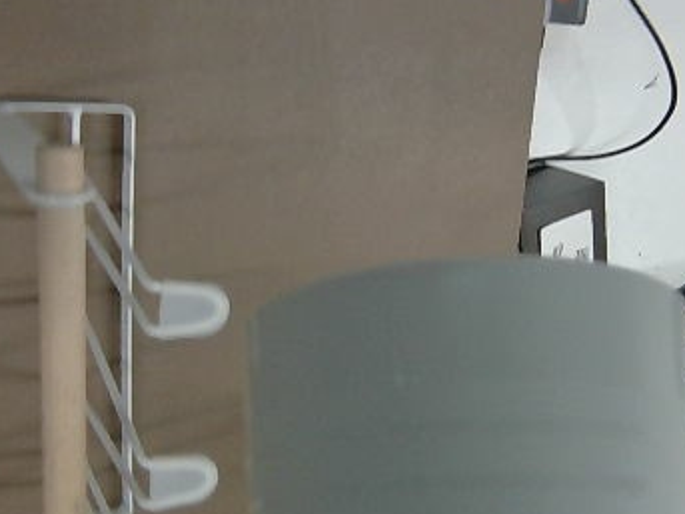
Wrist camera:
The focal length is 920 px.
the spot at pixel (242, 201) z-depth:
49.8cm
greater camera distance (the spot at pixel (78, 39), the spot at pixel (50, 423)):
the spot at pixel (78, 39)
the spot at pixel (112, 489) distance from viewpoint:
50.9cm
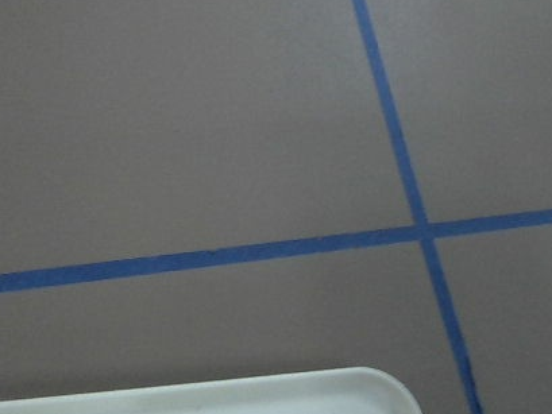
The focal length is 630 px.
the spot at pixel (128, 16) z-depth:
38.1cm
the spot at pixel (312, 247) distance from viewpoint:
35.6cm
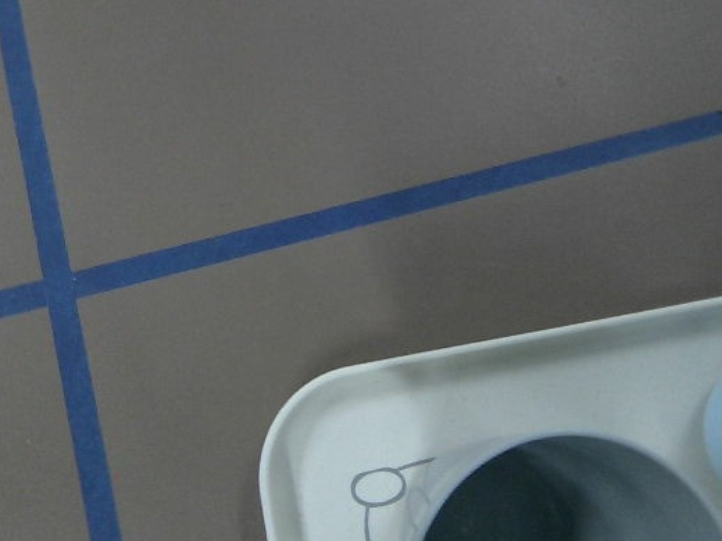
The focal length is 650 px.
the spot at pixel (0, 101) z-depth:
23.9cm
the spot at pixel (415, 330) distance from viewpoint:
23.6cm
